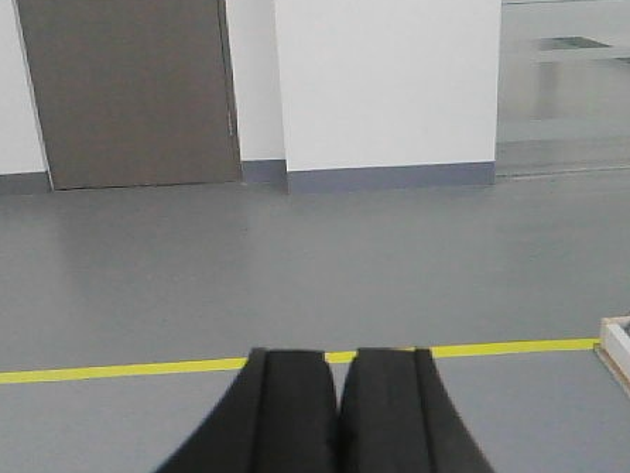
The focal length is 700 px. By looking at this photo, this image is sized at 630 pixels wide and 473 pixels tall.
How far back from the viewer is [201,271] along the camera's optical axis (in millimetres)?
2436

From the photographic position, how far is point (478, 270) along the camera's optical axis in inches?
90.80

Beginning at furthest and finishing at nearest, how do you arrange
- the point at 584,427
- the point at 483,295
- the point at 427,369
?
the point at 483,295
the point at 584,427
the point at 427,369

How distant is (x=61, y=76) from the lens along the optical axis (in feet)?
10.664

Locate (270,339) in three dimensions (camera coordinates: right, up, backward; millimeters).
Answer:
(-124, -287, -1961)

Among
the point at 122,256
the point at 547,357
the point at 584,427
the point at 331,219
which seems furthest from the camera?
the point at 331,219

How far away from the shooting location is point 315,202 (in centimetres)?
305.6

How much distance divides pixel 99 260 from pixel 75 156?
3.255ft

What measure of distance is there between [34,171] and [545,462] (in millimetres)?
2793

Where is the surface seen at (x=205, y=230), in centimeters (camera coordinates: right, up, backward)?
(-43.7, 2.3, -281.3)

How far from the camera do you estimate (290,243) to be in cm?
262.5

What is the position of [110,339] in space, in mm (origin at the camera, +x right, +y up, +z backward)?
(-581, -294, -2036)

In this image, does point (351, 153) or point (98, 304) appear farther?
point (351, 153)

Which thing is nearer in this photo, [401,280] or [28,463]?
[28,463]

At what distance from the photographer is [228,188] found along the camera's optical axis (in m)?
3.339

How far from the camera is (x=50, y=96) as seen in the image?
3280mm

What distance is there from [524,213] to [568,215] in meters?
0.169

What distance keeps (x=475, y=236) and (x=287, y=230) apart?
72.7 cm

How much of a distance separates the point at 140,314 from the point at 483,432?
1124 millimetres

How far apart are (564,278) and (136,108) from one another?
82.68 inches

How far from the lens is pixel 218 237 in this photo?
273.6cm

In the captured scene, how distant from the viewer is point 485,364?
1777 mm

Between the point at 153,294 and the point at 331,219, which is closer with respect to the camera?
the point at 153,294
